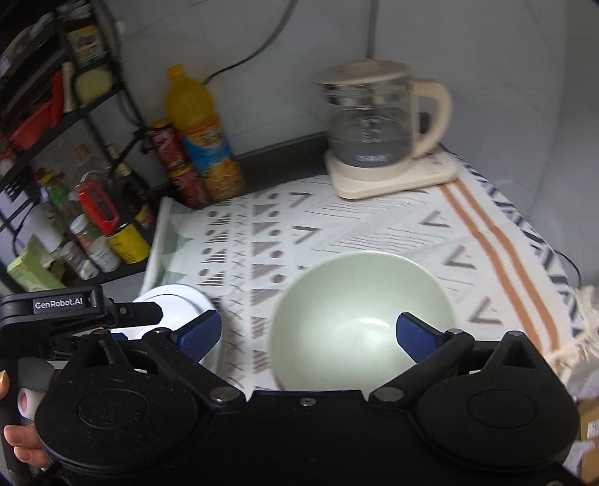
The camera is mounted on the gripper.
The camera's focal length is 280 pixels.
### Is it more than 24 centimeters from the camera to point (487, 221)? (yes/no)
yes

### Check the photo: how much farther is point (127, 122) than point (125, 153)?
around 6.1 centimeters

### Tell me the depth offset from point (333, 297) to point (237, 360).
around 4.7 centimeters

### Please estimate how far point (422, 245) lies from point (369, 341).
around 16.6 centimeters

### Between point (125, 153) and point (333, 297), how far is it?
around 40.0 centimeters

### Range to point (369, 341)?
around 26.5 centimeters

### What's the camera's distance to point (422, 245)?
around 35.9 centimeters

